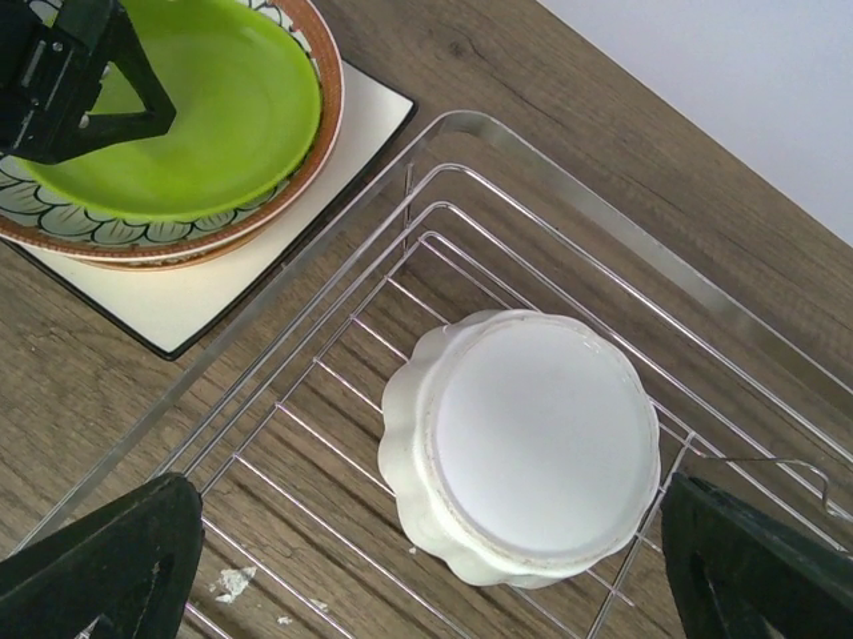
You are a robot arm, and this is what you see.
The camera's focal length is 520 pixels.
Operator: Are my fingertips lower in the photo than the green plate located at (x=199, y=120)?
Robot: Yes.
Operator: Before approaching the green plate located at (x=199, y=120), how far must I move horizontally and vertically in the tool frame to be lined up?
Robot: 12.8 centimeters left, 5.1 centimeters up.
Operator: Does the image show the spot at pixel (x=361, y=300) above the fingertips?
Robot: Yes.
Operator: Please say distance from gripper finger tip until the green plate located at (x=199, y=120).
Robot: 26.7 centimeters.
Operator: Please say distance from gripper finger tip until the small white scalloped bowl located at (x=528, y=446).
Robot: 13.9 centimeters.
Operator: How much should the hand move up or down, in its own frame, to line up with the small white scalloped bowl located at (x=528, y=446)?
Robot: 7.4 centimeters down.
